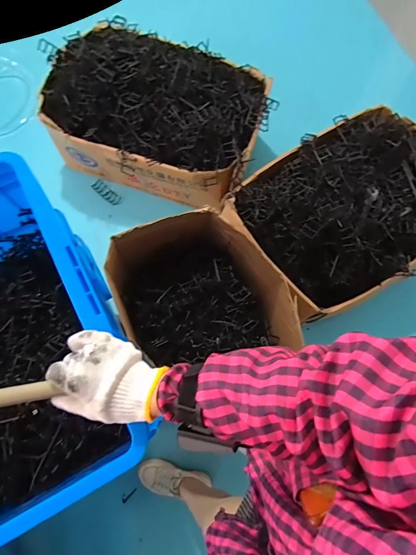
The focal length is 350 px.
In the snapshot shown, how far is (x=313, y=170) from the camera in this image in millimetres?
1137

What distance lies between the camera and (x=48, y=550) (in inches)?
42.89

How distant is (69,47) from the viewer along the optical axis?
1.171 metres

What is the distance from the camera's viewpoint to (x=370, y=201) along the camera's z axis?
40.62 inches

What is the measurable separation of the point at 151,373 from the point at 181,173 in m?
0.868

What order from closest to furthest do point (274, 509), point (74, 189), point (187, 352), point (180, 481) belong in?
1. point (274, 509)
2. point (187, 352)
3. point (180, 481)
4. point (74, 189)

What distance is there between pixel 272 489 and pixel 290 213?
31.57 inches

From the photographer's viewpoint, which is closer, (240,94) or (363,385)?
(363,385)

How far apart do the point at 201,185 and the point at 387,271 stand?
2.119 feet

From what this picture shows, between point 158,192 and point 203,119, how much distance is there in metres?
0.350

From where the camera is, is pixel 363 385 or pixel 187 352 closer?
pixel 363 385

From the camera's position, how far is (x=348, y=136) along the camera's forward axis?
1.169 metres

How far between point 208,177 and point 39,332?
73.8 centimetres

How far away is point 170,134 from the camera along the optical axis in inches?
44.87

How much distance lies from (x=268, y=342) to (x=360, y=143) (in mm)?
718

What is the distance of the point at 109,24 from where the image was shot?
1260 mm

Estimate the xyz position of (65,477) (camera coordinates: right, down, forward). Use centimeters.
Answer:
(-24.7, 34.7, 60.4)

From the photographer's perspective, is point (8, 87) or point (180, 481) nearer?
point (180, 481)

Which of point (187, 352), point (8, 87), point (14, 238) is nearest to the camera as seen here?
point (14, 238)

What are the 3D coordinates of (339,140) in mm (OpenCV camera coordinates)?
(452, -471, 1194)

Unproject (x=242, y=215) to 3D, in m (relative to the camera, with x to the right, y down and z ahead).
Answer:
(0.110, -0.198, 1.109)

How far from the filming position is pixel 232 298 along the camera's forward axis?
928 millimetres

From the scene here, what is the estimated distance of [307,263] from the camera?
3.529 ft
